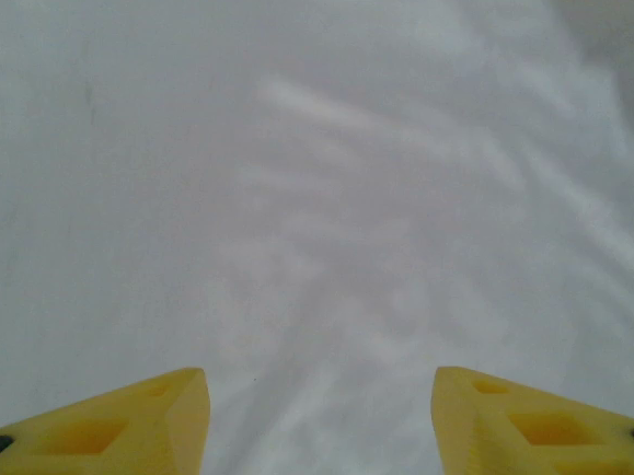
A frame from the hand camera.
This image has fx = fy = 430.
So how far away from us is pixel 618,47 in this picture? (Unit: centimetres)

Looks like 55.6 cm.

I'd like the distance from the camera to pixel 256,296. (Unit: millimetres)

Close to 275 mm.

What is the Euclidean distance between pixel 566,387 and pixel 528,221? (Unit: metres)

roughly 0.145 m

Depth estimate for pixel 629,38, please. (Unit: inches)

Its depth is about 22.6 in.

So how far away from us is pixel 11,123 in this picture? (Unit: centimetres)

Approximately 24.6 cm.

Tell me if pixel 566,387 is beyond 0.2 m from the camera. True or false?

True

